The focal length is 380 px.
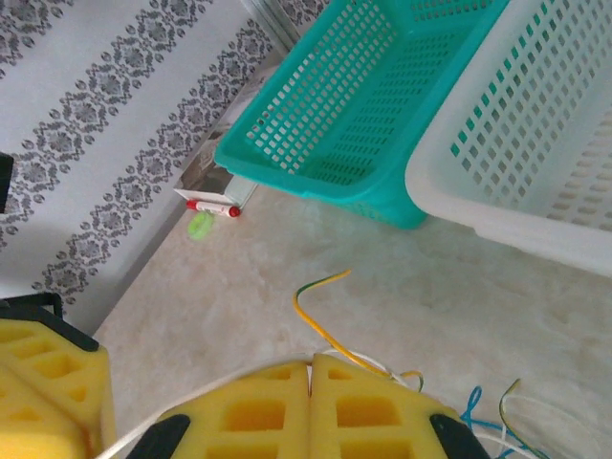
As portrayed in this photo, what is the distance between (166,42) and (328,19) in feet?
1.05

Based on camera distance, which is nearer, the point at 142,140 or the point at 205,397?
the point at 205,397

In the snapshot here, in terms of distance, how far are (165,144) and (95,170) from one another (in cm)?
12.5

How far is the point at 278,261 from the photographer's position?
0.42 meters

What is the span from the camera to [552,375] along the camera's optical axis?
21.8 cm

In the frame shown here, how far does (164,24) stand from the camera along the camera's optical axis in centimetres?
62.2

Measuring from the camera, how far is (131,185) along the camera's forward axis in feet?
2.14

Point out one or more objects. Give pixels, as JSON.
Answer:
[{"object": "yellow wire", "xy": [318, 328]}]

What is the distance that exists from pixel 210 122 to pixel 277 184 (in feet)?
1.51

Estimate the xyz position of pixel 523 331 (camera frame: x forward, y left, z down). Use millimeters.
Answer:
(239, -139, 63)

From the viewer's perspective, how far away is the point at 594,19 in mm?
276

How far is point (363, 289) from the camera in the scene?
33.3cm

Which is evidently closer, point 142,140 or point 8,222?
point 8,222

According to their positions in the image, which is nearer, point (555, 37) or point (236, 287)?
point (555, 37)

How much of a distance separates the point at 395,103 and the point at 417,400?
16.92 inches

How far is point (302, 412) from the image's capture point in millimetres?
65

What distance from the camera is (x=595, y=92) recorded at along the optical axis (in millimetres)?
281

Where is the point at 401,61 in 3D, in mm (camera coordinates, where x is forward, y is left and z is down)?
(491, -125, -226)
